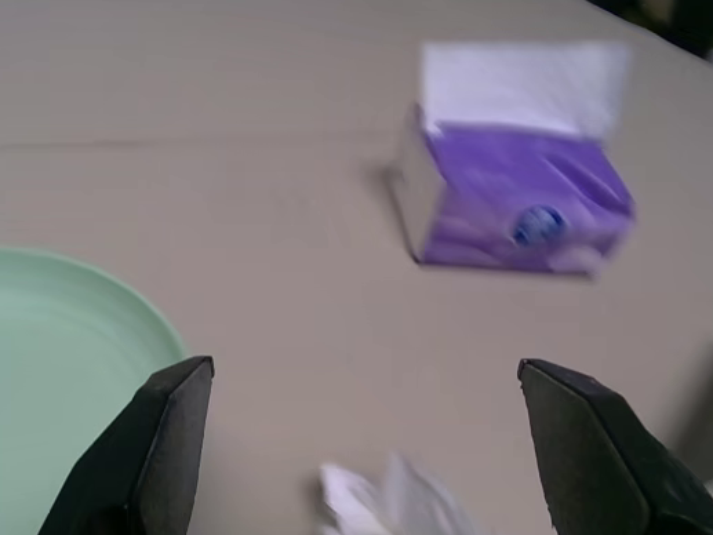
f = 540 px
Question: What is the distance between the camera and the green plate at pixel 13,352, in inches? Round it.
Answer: It's about 8 inches away.

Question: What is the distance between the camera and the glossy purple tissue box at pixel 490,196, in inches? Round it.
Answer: It's about 11 inches away.

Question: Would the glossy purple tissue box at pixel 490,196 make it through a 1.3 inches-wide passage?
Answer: No

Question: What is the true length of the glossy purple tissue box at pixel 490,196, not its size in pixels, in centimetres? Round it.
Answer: 14 centimetres or so.

